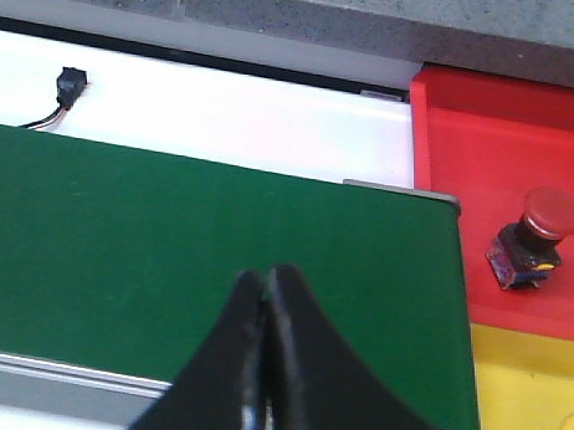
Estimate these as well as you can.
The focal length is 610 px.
Question: As pictured, is the red button to the left or the right of the gripper fingers?
Answer: Right

Question: Direction in the image for moving the red button to the yellow tray @ (534,380)? Answer up or down.
Answer: Down

Question: The yellow tray @ (534,380) right of jaws?
Answer: Yes

